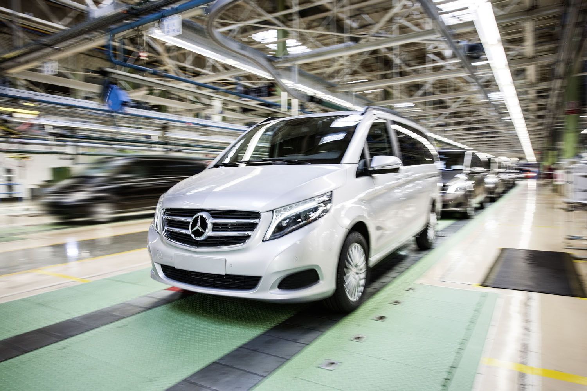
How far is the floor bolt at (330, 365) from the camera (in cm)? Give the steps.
Endpoints: (319, 367), (340, 362)
Actual size ≈ 12.6 cm
Size in the image = √((340 - 319)² + (367 - 362)²) = 22 px
Focal length ≈ 380 px
Depth = focal length · actual size / size in the image = 380 · 12.6 / 22 = 217.6 cm
